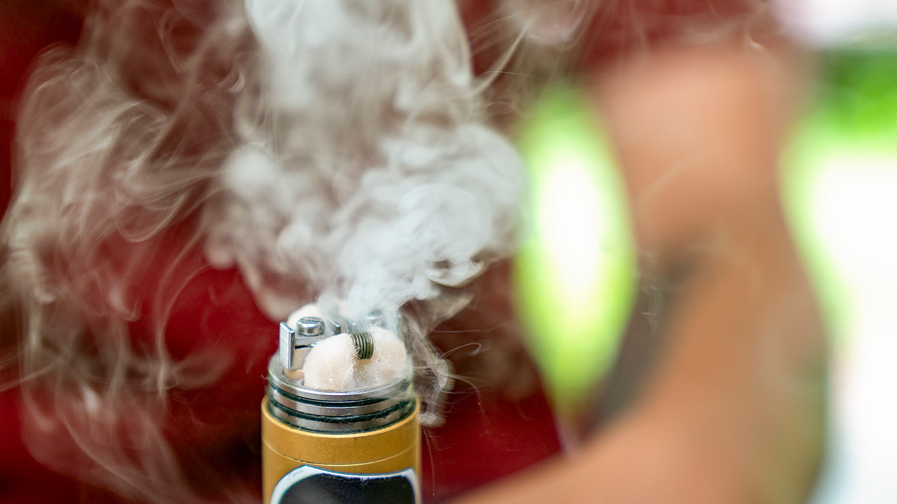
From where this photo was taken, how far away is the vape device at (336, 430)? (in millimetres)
118 millimetres.

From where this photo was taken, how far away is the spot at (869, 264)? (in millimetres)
138 millimetres.

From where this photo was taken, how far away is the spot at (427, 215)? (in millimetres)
152 millimetres.

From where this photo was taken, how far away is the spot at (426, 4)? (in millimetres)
169 millimetres.

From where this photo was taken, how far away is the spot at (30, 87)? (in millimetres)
168 millimetres.

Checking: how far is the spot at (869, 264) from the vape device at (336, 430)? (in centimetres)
9.9 centimetres.

